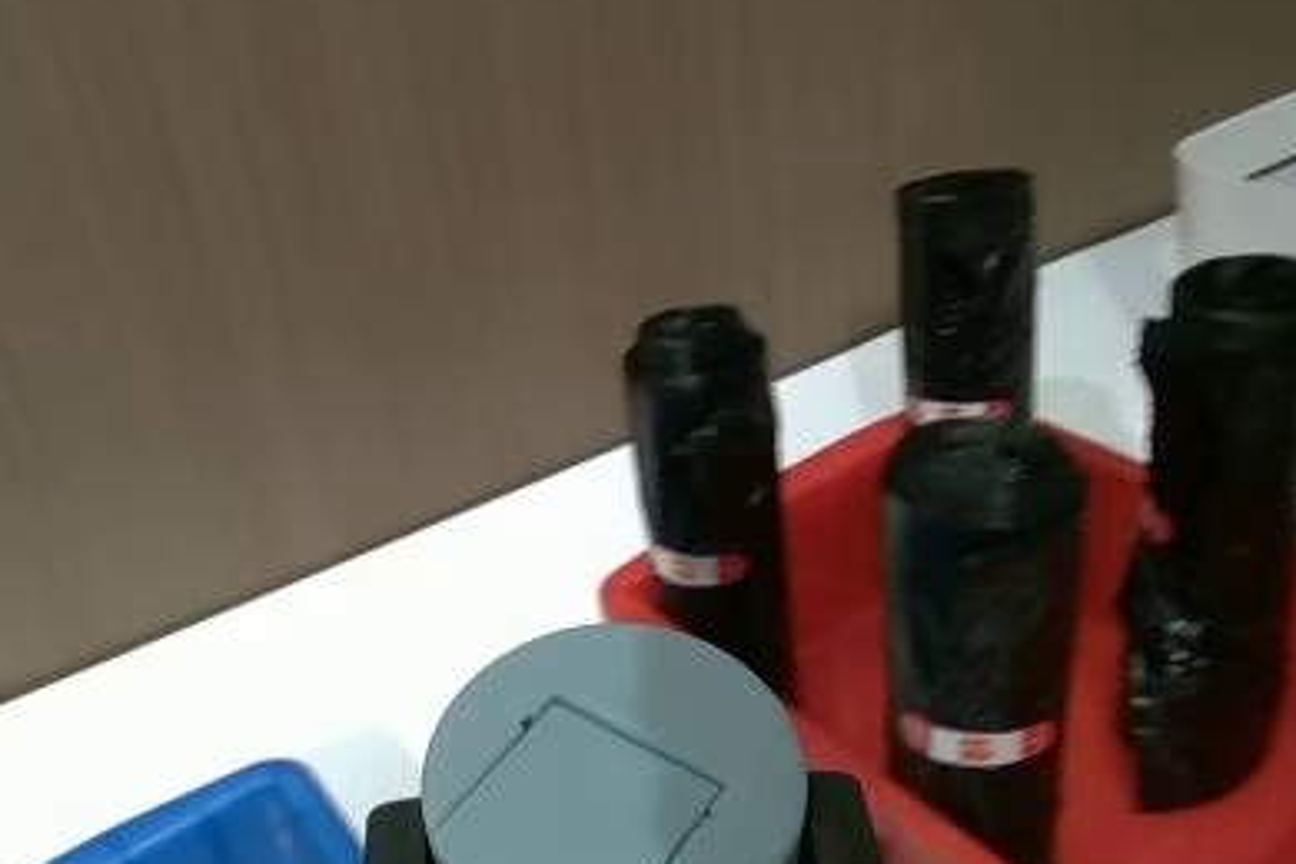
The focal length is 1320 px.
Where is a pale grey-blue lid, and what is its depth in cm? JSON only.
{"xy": [613, 775], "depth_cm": 17.5}
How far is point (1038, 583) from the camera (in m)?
0.290
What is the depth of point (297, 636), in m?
0.540
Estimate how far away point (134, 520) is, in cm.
52.4
